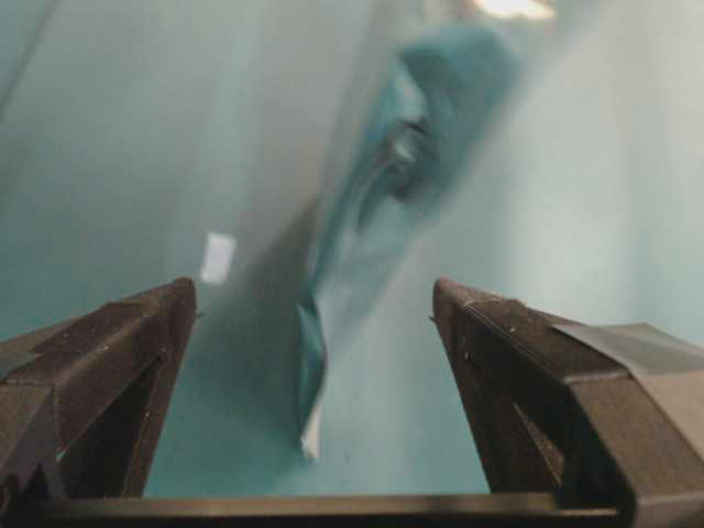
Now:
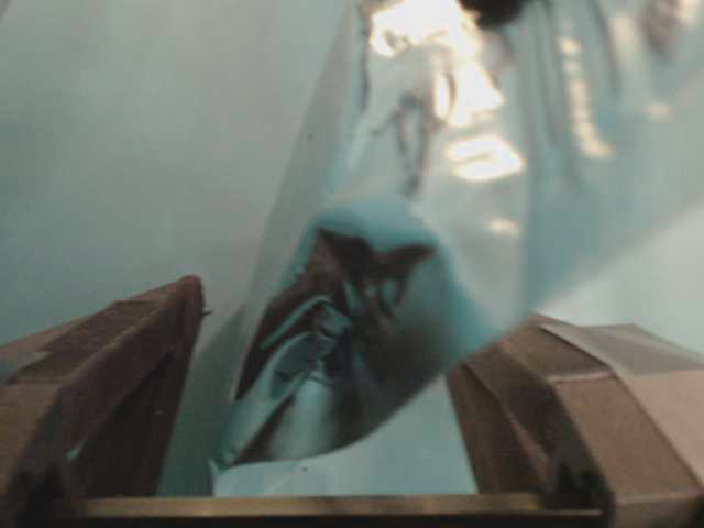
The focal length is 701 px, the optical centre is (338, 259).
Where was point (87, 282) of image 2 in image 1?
[179, 199]
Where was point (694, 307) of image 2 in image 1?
[694, 230]
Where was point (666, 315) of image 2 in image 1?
[668, 237]
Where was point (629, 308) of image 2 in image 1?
[636, 231]
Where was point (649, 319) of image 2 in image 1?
[654, 240]
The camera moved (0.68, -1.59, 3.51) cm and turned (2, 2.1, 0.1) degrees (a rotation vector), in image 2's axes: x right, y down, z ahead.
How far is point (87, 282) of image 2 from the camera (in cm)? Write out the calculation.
In image 1: (179, 199)
Lens distortion: small
Corrected for the turn = (179, 199) rotated by (-2, -2.1, -0.1) degrees = (152, 223)
Shift in x = 152 - 87 = 65 px
Pixels from centre = 152 - 338 = -186 px
Depth = (focal length · move right - pixels from centre · move ahead) / shift = (701 · 0.68 - (-186) · 3.51) / 65 = (476.68 - (-652.86)) / 65 = 1129.54 / 65 = 17.4 cm
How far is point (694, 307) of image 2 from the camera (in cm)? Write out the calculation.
In image 1: (694, 230)
Lens distortion: small
Corrected for the turn = (694, 230) rotated by (-2, -2.1, -0.1) degrees = (662, 254)
Shift in y = 254 - 307 = -53 px
Pixels from centre = 254 - 259 = -5 px
Depth = (focal length · move down - pixels from centre · move ahead) / shift = (701 · (-1.59) - (-5) · 3.51) / (-53) = (-1114.59 - (-17.55)) / (-53) = -1097.04 / (-53) = 20.7 cm
